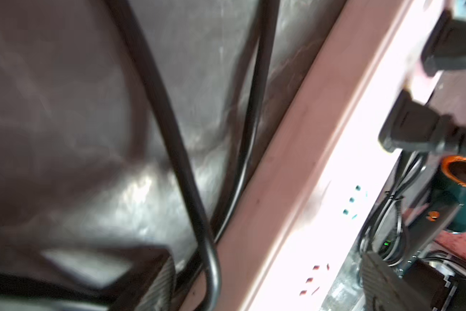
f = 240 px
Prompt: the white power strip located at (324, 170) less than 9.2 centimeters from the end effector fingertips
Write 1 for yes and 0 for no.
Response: 1

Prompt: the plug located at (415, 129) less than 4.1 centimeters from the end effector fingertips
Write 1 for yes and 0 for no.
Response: 0

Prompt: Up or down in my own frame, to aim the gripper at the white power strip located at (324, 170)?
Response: up

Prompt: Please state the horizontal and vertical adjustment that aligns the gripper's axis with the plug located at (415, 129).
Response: 6.6 centimeters right; 3.9 centimeters up

